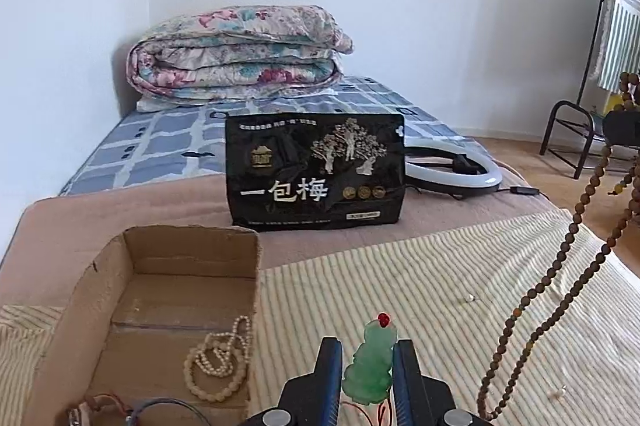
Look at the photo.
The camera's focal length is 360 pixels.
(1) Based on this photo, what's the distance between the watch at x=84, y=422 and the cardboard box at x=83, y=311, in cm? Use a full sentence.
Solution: In the real scene, the watch at x=84, y=422 and the cardboard box at x=83, y=311 are separated by 10.8 cm, point to point.
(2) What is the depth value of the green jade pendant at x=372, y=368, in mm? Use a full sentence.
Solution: The green jade pendant at x=372, y=368 lies at roughly 118 mm from the camera.
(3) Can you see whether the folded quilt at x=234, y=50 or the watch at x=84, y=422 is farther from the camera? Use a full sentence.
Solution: Between the watch at x=84, y=422 and the folded quilt at x=234, y=50, the one that lies farther from the camera is the folded quilt.
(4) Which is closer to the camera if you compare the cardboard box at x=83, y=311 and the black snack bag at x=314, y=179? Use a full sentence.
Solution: From the camera's viewpoint, the closer of the cardboard box at x=83, y=311 and the black snack bag at x=314, y=179 is the cardboard box.
